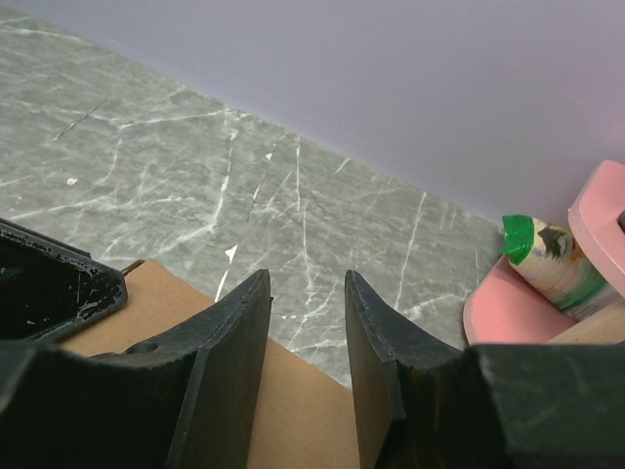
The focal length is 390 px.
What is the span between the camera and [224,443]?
84 mm

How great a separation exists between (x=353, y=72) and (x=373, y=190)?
0.179 meters

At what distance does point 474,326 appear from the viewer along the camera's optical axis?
45.1 centimetres

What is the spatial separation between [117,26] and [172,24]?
3.40 inches

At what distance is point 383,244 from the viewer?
0.530 metres

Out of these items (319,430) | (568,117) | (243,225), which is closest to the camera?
(319,430)

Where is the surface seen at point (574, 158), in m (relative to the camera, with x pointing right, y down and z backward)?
(0.411, -0.118, -0.613)

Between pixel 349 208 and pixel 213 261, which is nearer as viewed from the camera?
pixel 213 261

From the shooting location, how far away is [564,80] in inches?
21.14

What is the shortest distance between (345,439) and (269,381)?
37mm

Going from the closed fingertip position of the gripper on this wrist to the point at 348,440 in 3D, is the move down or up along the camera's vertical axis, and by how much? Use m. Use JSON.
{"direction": "down", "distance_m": 0.062}

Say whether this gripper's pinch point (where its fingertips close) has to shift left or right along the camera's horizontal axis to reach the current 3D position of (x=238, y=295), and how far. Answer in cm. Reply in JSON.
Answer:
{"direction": "left", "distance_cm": 1.9}

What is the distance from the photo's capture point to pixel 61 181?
385 mm

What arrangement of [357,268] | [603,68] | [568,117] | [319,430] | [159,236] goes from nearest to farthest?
1. [319,430]
2. [159,236]
3. [357,268]
4. [603,68]
5. [568,117]

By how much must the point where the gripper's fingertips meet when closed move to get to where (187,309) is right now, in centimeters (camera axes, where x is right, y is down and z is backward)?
(-4.7, 1.2, -0.2)

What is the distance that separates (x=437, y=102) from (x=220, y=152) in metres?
0.334

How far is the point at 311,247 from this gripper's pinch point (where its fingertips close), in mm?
319

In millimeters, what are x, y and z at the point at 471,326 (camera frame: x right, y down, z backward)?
(180, 113, -455)

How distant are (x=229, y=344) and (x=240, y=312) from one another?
0.044 feet

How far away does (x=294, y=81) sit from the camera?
0.590 m

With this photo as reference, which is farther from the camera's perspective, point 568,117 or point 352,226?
point 568,117

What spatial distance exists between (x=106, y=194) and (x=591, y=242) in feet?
1.554

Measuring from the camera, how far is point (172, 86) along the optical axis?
574 millimetres

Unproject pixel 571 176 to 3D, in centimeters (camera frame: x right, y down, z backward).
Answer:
(42.1, -9.3, -63.5)

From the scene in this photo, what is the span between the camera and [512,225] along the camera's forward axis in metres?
0.611

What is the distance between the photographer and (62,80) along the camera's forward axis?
48.5 centimetres
